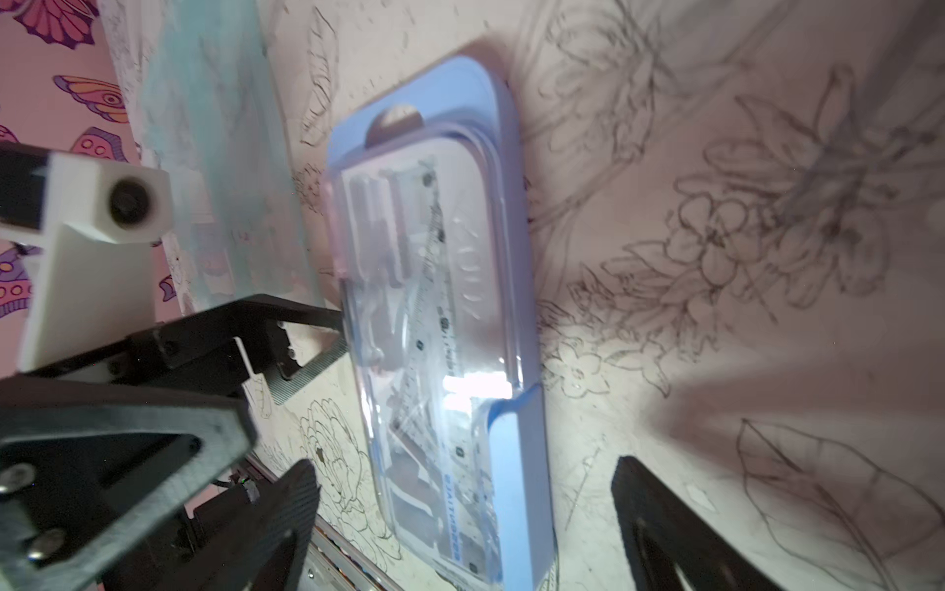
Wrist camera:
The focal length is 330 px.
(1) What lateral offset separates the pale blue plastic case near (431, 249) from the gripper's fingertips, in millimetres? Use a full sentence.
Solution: With respect to the gripper tips, the lateral displacement of the pale blue plastic case near (431, 249) is 13 millimetres left.
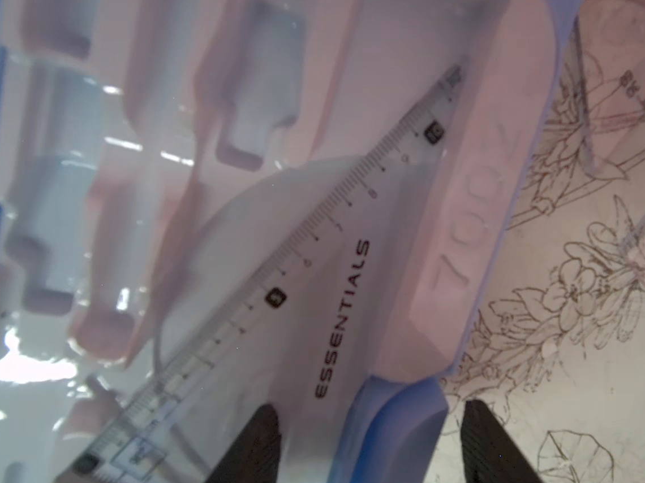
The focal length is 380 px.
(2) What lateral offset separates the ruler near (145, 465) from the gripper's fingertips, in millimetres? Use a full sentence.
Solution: With respect to the gripper tips, the lateral displacement of the ruler near (145, 465) is 59 millimetres left.
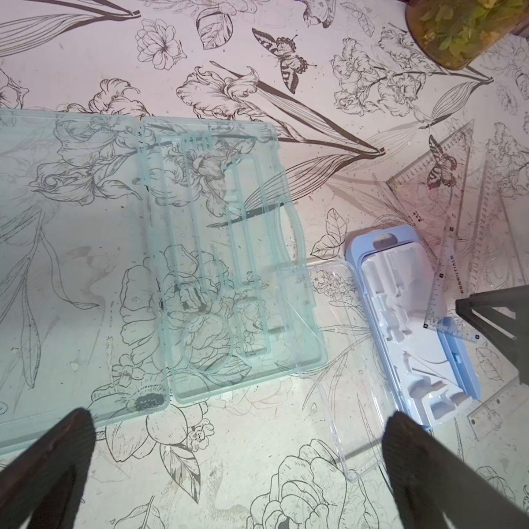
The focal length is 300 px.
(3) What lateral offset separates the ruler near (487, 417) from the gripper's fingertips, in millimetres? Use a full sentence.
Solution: With respect to the gripper tips, the lateral displacement of the ruler near (487, 417) is 283 millimetres right.
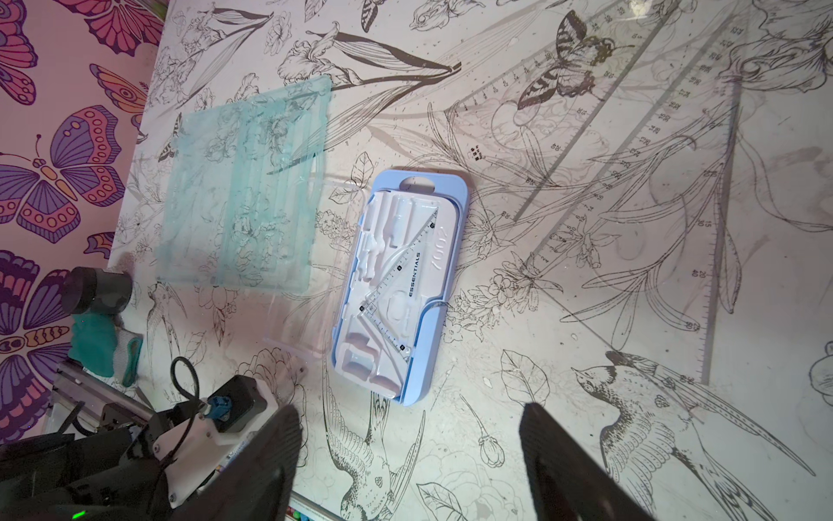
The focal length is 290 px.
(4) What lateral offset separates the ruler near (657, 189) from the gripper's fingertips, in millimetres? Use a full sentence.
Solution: With respect to the gripper tips, the lateral displacement of the ruler near (657, 189) is 183 millimetres right.
